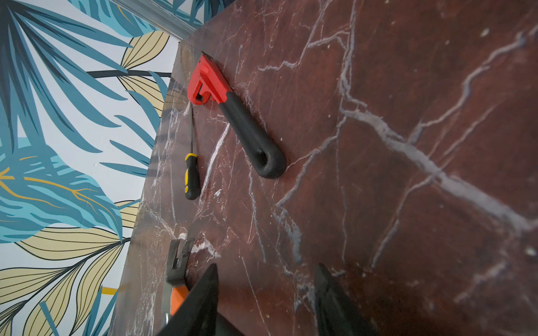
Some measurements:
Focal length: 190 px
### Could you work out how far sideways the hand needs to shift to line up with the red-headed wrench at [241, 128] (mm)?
Roughly 21 millimetres left.

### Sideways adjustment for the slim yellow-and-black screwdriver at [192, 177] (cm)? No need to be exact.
Roughly 9 centimetres left.

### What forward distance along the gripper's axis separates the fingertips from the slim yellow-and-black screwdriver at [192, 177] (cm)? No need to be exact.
15 centimetres ahead.

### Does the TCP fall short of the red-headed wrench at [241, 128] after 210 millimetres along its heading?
No

